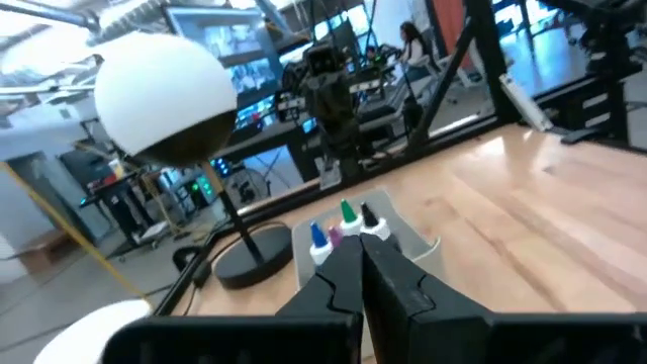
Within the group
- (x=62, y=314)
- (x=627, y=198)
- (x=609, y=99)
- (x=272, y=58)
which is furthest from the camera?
(x=62, y=314)

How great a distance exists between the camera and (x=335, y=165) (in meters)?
0.82

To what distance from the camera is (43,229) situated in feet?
15.38

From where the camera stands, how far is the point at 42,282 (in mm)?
4318

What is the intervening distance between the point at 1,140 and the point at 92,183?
5.037 ft

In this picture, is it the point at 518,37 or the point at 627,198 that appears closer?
the point at 627,198

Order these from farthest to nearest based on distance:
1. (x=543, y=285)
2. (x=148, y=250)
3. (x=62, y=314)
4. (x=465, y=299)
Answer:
(x=148, y=250)
(x=62, y=314)
(x=543, y=285)
(x=465, y=299)

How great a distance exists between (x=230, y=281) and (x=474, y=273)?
36.4cm

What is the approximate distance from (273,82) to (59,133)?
4.24 metres

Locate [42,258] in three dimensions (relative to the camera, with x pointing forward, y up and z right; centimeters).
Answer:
(445.4, -100.6, -389.7)

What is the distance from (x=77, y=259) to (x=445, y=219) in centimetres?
584.4

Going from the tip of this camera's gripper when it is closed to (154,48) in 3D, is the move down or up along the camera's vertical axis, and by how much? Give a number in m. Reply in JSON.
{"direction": "up", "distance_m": 0.207}

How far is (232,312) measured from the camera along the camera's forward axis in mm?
471

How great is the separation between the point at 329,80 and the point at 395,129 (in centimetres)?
49.2

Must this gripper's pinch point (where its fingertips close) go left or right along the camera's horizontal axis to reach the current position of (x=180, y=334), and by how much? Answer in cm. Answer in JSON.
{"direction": "left", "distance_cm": 2.6}

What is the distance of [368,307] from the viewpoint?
89 millimetres

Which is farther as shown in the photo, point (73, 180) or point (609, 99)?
point (73, 180)

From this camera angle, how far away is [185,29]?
1166 mm

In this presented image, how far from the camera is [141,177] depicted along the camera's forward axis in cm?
378.3

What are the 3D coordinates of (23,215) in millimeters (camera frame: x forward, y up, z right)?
(4523, -427, -4223)

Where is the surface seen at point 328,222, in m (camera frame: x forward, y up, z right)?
(0.459, -0.053, 0.003)

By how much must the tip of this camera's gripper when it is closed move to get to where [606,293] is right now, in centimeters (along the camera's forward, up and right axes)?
(15.8, -7.1, 22.2)

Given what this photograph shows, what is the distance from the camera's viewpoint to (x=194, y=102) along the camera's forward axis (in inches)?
17.71

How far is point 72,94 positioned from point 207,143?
16.841ft

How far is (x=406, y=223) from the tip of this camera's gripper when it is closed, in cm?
28.5

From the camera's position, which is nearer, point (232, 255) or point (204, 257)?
point (232, 255)

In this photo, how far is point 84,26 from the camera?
13.249 ft
